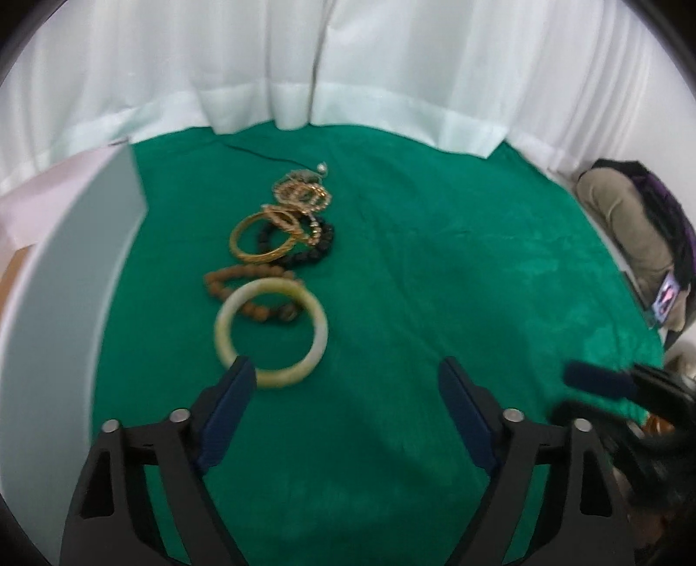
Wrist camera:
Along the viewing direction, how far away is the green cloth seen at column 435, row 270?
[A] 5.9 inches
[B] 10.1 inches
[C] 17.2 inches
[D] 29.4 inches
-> B
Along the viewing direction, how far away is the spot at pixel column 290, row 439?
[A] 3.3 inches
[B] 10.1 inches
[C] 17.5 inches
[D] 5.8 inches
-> D
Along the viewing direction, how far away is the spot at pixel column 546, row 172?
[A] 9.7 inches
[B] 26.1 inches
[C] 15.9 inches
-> B
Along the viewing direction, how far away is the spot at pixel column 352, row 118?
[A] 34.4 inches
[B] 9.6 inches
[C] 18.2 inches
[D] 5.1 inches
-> C
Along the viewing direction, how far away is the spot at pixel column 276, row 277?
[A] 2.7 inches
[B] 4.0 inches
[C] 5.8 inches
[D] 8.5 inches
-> D
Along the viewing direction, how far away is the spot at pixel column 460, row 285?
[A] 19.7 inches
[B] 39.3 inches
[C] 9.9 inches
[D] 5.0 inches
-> C
